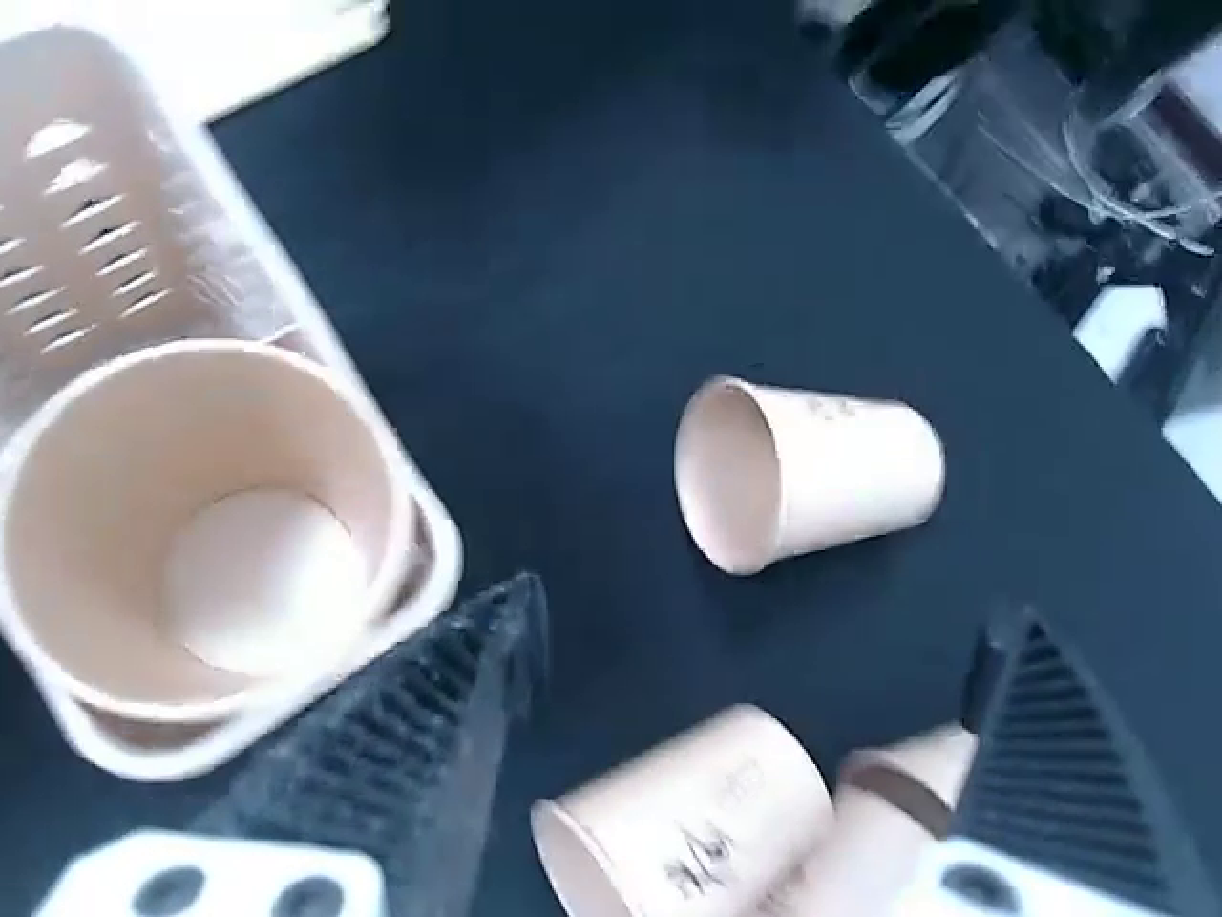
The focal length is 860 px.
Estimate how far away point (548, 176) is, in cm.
37.6
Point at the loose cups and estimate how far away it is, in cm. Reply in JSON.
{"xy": [814, 476], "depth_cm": 32.2}
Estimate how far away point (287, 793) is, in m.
0.084
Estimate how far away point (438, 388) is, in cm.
34.6
